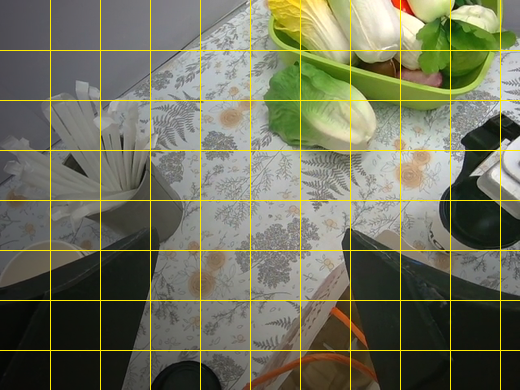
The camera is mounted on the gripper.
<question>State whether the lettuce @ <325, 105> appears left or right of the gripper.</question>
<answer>Right</answer>
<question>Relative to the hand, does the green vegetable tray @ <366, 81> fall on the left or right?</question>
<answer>Right</answer>
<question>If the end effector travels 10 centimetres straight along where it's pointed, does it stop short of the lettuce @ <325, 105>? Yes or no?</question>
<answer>Yes</answer>
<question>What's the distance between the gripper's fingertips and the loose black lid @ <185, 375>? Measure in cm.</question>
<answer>34.4 centimetres</answer>
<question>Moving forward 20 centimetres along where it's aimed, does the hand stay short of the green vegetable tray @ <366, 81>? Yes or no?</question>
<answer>Yes</answer>
